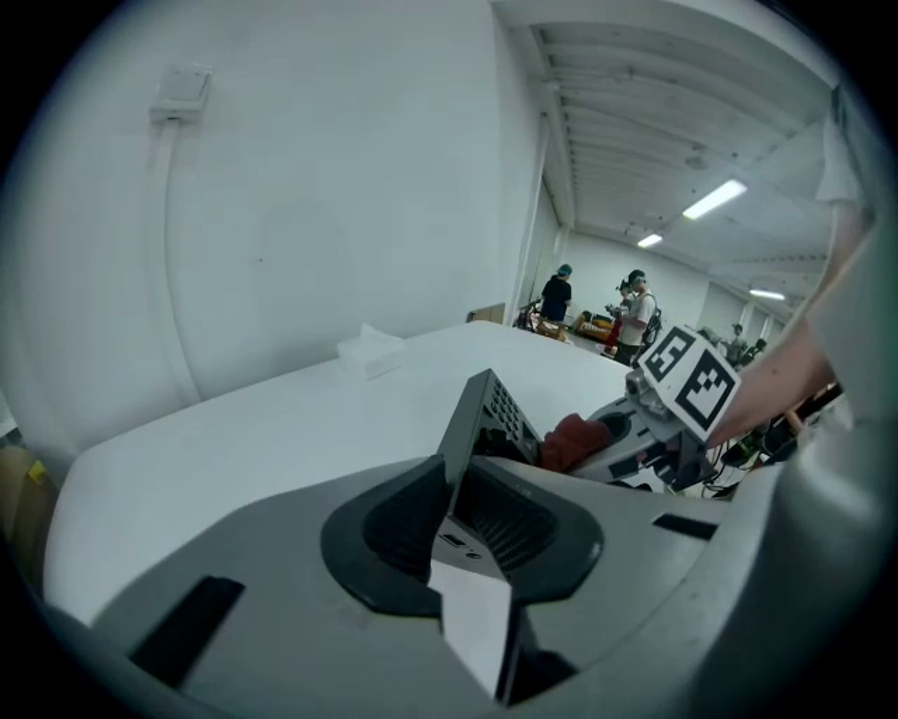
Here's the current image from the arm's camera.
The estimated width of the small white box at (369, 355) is five inches.
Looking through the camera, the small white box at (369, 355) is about fourteen inches away.
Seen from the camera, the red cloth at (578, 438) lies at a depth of eight inches.
